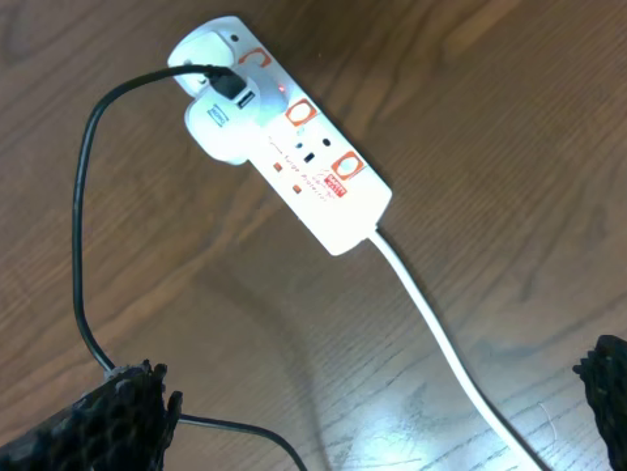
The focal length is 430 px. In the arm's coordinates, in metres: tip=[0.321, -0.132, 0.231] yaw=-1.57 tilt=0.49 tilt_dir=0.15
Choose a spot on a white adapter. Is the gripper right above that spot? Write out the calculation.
White adapter: at (267, 128)
Spot straight below the gripper: (386, 295)
Offset right in the image ~ -0.084 m
Offset up in the image ~ 0.120 m
Image right, in the arm's axes = (cos(yaw), sin(yaw)) = (cos(-1.57), sin(-1.57)) = (0.001, -1.000)
Image up, in the arm's axes = (-sin(yaw), cos(yaw)) = (1.000, 0.001)
Move = offset right * image right + offset up * image up = -0.084 * (0.001, -1.000) + 0.120 * (1.000, 0.001) = (0.120, 0.084) m
Target = tip + move = (0.321, -0.132) + (0.120, 0.084) = (0.441, -0.048) m
Length of the move = sqrt(0.120**2 + 0.084**2) = 0.146 m
Lined up (within 0.02 m)? 0.146 >= 0.02, so no
